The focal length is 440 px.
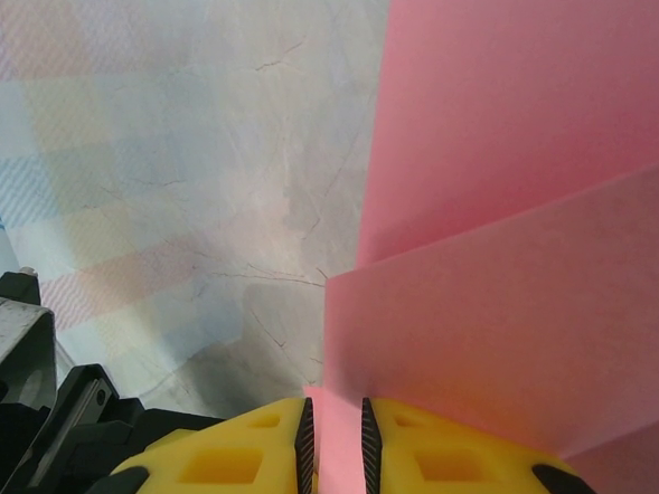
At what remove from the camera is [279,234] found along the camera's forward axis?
117 millimetres

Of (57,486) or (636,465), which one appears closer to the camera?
(636,465)

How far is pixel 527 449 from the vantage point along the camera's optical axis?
0.066 metres

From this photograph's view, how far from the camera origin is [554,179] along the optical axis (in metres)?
0.063

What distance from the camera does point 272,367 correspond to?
0.146 metres

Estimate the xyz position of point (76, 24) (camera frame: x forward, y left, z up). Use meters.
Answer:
(0.165, 0.095, 0.084)

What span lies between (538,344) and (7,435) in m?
0.127

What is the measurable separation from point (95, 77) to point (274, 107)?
108 mm

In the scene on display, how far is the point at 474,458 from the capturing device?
6.6 cm

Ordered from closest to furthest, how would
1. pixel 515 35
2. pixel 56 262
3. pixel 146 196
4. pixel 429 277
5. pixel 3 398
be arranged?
pixel 515 35
pixel 429 277
pixel 3 398
pixel 146 196
pixel 56 262

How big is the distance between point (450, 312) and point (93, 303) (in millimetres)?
296

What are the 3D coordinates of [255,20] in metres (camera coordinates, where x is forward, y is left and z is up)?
(0.096, 0.016, 0.049)

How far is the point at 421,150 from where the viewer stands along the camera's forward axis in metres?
0.077

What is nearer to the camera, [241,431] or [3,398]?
[241,431]

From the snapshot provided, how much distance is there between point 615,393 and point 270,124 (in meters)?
0.086

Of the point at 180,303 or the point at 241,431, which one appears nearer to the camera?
the point at 241,431

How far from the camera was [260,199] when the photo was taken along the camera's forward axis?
0.387 ft

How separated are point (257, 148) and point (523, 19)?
68 mm

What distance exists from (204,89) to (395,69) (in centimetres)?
6.4

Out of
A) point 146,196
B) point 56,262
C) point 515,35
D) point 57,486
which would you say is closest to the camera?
point 515,35

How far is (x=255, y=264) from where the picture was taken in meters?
0.130

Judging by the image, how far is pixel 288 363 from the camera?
0.137 meters

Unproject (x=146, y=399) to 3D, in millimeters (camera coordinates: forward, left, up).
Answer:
(290, 123, -102)
